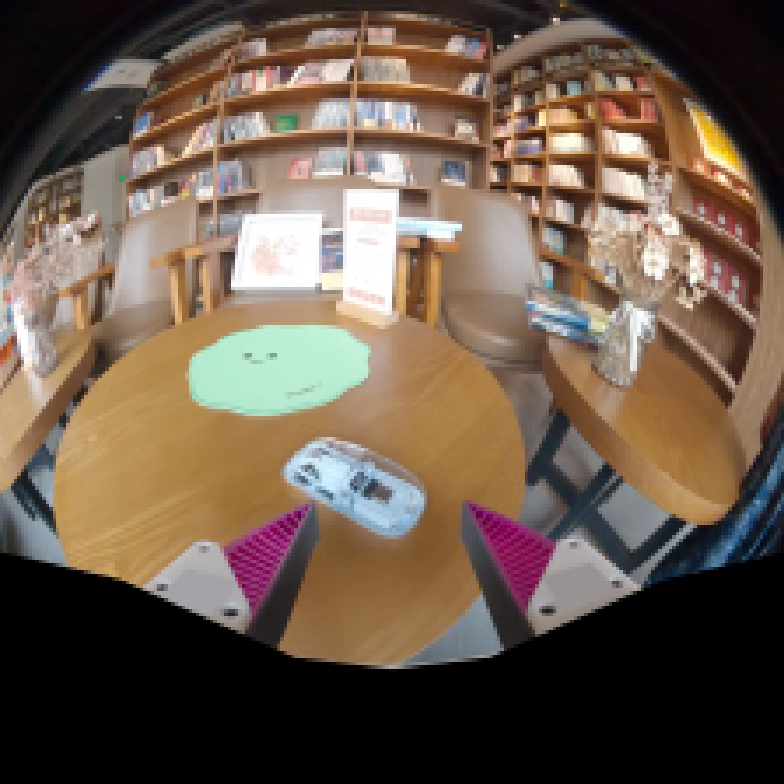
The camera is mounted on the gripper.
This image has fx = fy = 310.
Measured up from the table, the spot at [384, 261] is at 0.10 meters.
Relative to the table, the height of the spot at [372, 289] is 0.05 meters.
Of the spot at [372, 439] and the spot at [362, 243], the spot at [372, 439] is lower.
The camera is 0.21 meters above the table.
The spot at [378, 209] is 0.18 meters above the table.
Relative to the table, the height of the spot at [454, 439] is 0.00 meters.
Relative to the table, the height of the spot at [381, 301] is 0.04 meters.
